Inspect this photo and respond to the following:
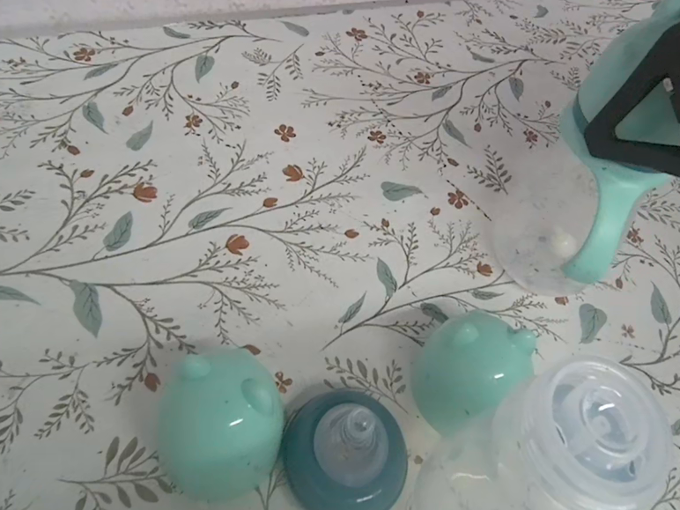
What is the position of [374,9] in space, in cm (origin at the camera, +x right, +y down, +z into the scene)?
(3.3, -22.1, 55.7)

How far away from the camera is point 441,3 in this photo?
57.9cm

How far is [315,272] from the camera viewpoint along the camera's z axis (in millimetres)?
388

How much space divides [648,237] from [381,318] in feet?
0.750

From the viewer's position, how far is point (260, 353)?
1.155ft

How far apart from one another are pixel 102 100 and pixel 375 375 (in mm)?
278

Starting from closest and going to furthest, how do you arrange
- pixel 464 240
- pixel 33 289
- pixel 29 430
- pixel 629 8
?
pixel 29 430 → pixel 33 289 → pixel 464 240 → pixel 629 8

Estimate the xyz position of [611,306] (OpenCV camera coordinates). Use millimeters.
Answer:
(189, 33, 406)

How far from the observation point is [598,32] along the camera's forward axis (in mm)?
594

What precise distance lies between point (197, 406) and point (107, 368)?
0.083 metres

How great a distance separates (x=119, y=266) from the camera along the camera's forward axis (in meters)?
0.369

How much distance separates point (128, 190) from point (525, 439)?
300 mm

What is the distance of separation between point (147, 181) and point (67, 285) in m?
0.086

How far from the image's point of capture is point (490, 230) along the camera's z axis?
0.427 meters

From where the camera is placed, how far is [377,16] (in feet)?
1.805

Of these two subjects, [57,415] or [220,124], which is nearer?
[57,415]

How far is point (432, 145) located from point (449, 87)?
0.074m

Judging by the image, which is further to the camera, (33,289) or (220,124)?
(220,124)

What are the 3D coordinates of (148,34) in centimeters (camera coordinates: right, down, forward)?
(-15.8, -17.1, 48.7)

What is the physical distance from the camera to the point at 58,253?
1.208 ft

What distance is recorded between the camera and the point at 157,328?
13.82 inches

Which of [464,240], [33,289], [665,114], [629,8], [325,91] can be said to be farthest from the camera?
[629,8]

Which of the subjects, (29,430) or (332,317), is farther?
(332,317)
